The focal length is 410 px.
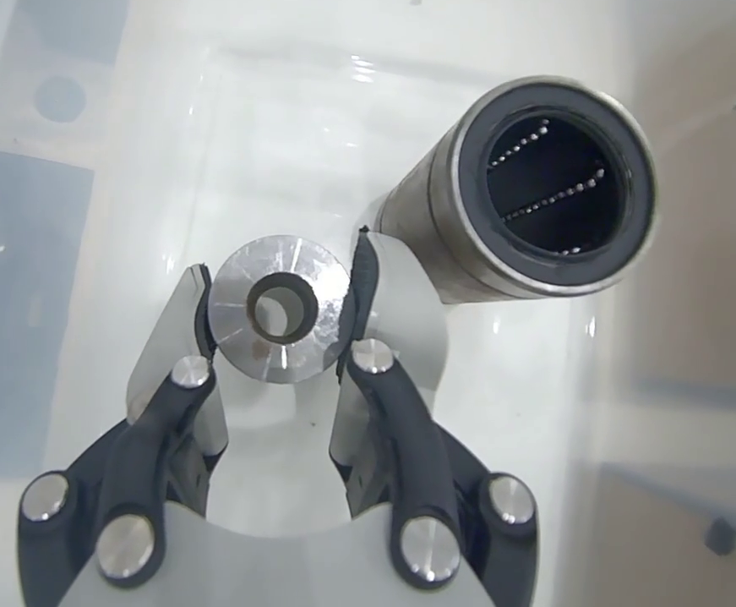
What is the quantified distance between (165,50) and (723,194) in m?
0.200

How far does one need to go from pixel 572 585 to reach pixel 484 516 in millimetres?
126

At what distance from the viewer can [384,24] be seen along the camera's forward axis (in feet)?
0.534

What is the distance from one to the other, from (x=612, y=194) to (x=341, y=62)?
11.5cm

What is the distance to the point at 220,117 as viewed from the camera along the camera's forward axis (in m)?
0.147

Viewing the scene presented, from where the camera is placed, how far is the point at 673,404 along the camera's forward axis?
0.455ft

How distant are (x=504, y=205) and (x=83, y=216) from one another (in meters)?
0.151

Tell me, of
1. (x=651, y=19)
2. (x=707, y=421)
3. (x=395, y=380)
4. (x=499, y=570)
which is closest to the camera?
(x=499, y=570)

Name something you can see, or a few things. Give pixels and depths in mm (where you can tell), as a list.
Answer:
- steel linear bearing (531, 195): 124 mm
- small silver flanged bushing (315, 337): 103 mm
- clear plastic bin (49, 8)

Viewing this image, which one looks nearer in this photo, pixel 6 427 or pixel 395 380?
pixel 395 380

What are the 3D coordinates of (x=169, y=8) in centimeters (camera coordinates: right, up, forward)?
(-8.0, 12.1, 14.2)

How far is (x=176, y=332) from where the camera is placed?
93 mm

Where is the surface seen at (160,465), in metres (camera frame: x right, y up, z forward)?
(-0.036, -0.028, 0.067)

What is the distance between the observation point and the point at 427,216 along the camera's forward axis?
0.339 ft

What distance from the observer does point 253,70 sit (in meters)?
0.150

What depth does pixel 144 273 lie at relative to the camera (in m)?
0.139

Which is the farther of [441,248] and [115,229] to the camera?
[115,229]

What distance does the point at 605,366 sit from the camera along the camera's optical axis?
166mm
